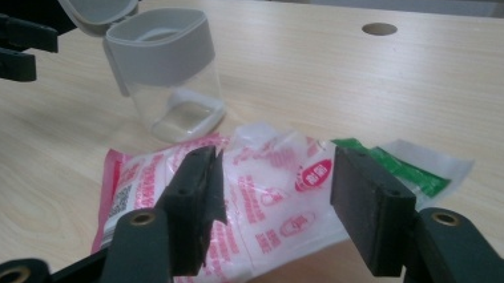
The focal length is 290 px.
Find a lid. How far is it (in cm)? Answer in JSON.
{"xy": [96, 7], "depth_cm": 24.2}
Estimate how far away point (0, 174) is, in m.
0.280
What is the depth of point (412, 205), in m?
0.069
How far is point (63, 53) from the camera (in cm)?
49.1
